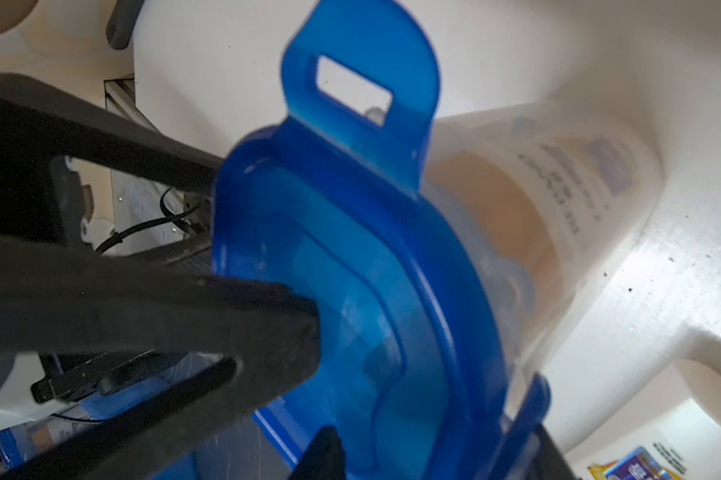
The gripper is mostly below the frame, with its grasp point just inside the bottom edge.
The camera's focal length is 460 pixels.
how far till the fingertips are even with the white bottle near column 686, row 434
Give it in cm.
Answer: Around 5.4 centimetres to go.
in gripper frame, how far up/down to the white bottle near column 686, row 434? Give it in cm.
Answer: It's 6.6 centimetres down in the gripper's frame.
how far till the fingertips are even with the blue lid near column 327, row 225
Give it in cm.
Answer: Around 1.1 centimetres to go.
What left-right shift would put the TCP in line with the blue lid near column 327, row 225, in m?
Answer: It's 0.018 metres to the left.
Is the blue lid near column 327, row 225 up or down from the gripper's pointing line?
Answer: Move the gripper up.
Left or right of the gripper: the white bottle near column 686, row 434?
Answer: right
